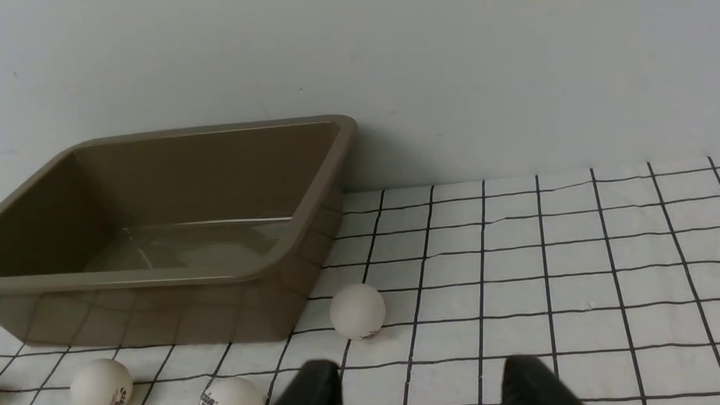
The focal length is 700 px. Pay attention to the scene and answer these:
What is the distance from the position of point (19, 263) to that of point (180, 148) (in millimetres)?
168

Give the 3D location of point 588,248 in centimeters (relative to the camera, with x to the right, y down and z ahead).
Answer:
(17.4, 3.5, 53.0)

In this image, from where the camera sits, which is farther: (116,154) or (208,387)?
(116,154)

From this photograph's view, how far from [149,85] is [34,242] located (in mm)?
173

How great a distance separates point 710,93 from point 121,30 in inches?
19.89

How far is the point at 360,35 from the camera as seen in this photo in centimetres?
59.9

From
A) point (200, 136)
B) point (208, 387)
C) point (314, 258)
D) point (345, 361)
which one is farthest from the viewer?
point (200, 136)

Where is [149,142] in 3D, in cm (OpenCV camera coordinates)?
(-19.6, -5.6, 67.3)

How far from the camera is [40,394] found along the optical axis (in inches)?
21.17

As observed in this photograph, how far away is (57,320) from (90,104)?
234mm

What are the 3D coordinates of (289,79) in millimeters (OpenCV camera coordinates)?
(-62, -109, 636)

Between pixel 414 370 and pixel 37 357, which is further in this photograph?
pixel 37 357

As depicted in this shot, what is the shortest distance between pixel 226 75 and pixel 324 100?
0.299ft

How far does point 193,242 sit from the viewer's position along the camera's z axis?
0.673 metres

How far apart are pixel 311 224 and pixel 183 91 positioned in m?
0.216

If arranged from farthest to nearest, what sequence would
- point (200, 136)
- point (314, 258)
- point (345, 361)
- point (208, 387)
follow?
point (200, 136)
point (314, 258)
point (345, 361)
point (208, 387)

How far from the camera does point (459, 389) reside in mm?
442

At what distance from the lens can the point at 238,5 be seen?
23.90 inches

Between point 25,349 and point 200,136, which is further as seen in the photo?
point 200,136

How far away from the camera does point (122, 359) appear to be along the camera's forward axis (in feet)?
1.806

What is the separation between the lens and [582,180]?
60.9 centimetres

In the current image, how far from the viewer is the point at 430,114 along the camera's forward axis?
0.626m

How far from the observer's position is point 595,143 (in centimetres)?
61.1
